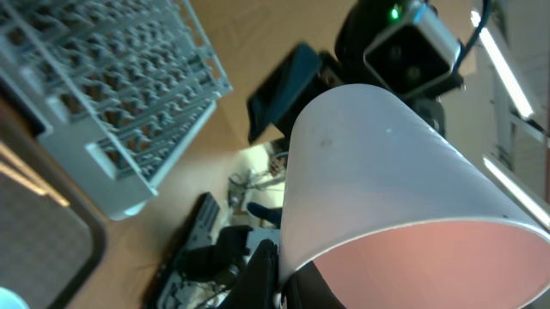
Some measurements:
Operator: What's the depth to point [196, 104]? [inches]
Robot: ~25.6 inches
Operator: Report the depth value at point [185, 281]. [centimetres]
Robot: ~52.6 centimetres
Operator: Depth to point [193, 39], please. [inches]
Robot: ~29.2 inches
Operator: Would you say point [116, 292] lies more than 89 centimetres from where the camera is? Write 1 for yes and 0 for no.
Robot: 0
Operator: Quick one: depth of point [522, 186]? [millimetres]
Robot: ~3158 millimetres
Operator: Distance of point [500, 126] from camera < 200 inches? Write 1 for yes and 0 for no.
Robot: 1
